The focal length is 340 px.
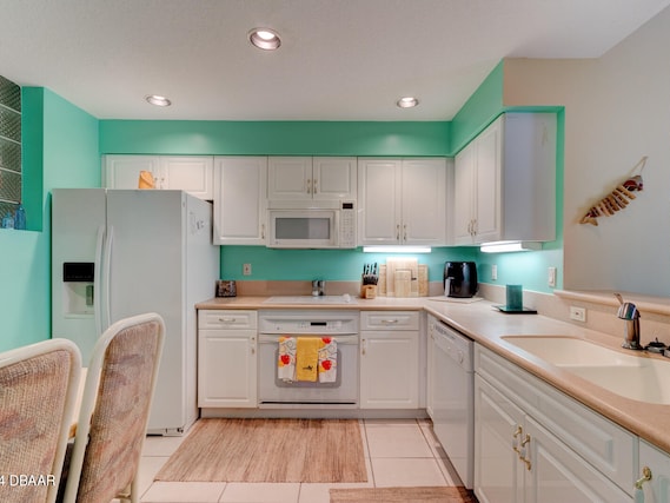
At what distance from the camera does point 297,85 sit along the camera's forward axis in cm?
239

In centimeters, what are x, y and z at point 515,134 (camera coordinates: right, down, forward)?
(111, -72, 207)

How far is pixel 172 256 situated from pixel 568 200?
2.61 meters

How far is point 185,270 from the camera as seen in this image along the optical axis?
2.52m

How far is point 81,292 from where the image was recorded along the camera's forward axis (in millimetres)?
2510

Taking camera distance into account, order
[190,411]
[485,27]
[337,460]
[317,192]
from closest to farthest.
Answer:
[485,27], [337,460], [190,411], [317,192]

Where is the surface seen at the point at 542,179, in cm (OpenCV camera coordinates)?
(127, -44, 206)

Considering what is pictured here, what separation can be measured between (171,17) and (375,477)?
2.74 m

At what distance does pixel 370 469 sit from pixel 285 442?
0.64 metres

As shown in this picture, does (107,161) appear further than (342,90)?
Yes

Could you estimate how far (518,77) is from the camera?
2016 mm

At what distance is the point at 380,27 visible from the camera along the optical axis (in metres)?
1.75

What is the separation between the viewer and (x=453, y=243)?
3.03 m

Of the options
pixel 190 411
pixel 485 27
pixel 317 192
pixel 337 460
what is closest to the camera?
pixel 485 27

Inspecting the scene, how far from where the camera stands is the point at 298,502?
182cm

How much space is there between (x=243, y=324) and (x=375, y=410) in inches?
49.7

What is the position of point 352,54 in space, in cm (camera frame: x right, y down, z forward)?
(10, -116, 200)

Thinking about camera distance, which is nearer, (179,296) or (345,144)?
(179,296)

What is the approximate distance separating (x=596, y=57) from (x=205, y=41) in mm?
2268

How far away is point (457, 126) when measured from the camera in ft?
9.34

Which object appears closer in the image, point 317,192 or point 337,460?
point 337,460

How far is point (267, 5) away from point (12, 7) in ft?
4.04

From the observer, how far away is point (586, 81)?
1995 mm
